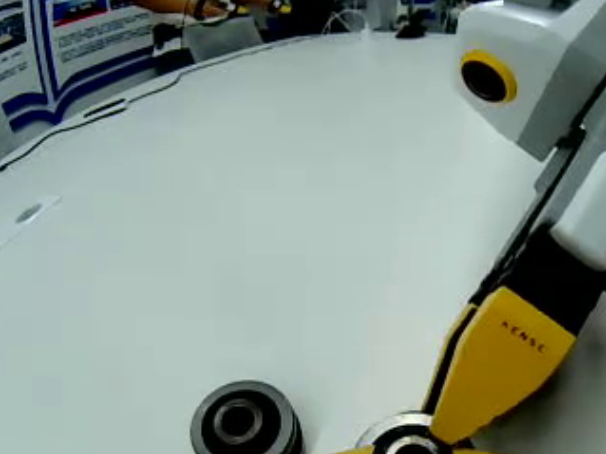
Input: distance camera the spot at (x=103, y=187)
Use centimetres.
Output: 42.8cm
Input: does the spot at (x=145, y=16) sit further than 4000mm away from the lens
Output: no
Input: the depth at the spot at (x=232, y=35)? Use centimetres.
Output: 154.7cm
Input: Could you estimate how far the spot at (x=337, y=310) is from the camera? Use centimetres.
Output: 20.5cm
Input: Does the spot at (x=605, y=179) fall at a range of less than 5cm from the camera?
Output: no
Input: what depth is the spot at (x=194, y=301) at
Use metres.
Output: 0.231m
